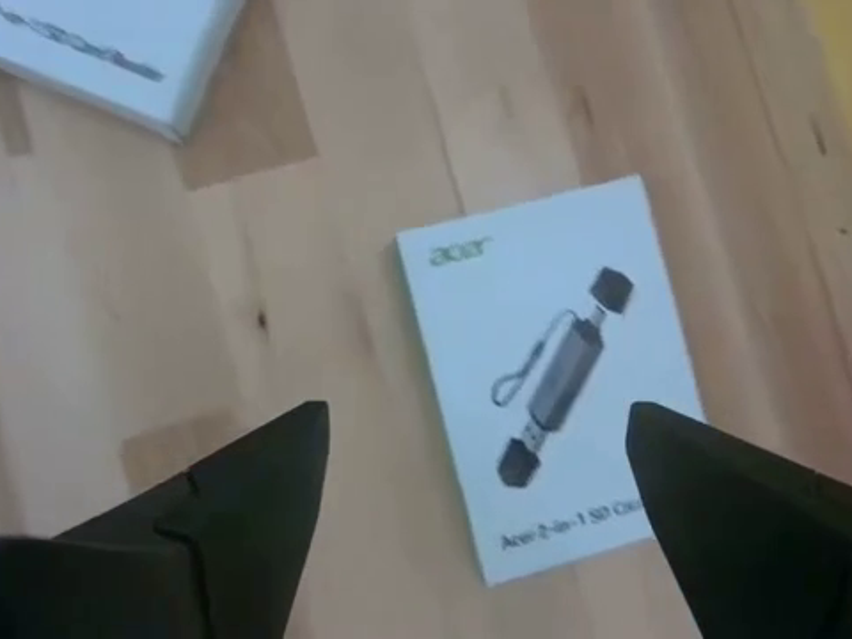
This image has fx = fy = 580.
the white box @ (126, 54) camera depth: 0.178 meters
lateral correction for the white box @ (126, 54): Left
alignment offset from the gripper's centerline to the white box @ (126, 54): 0.104 meters to the left; 0.071 meters up
